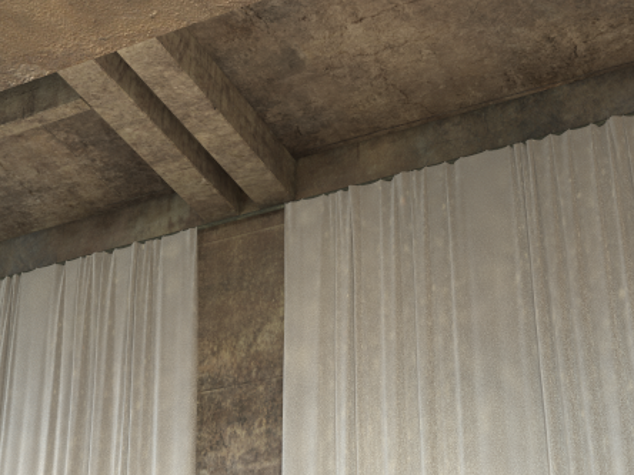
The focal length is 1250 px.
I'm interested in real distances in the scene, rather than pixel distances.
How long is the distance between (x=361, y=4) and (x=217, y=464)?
4750 mm

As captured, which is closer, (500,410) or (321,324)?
(500,410)

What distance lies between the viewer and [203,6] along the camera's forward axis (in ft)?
12.8

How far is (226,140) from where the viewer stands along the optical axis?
511 inches

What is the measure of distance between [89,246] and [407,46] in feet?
15.4

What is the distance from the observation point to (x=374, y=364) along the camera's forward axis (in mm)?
12363

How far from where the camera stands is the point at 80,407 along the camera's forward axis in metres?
13.6

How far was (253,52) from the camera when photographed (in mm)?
12640

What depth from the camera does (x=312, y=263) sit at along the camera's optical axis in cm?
1323

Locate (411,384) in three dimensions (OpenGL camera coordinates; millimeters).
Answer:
(895, -1407, -12097)

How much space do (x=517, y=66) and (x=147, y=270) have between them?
4544 mm

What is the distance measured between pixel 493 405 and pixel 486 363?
0.44 meters

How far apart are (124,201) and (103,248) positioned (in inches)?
24.4

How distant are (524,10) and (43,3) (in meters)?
8.94

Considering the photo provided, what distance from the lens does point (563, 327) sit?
1170 centimetres

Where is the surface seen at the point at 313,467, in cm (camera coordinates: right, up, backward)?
(-3, -221, -1204)

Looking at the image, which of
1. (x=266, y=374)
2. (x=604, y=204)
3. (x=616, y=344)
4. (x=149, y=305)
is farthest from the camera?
(x=149, y=305)

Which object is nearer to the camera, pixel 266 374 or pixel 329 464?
pixel 329 464

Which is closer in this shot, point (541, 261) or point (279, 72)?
point (541, 261)

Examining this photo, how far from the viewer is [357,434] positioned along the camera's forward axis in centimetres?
1199

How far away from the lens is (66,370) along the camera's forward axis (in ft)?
45.8

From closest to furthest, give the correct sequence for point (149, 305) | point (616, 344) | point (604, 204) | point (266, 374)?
1. point (616, 344)
2. point (604, 204)
3. point (266, 374)
4. point (149, 305)

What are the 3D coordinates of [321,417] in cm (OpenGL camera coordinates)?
(5, -176, -1228)
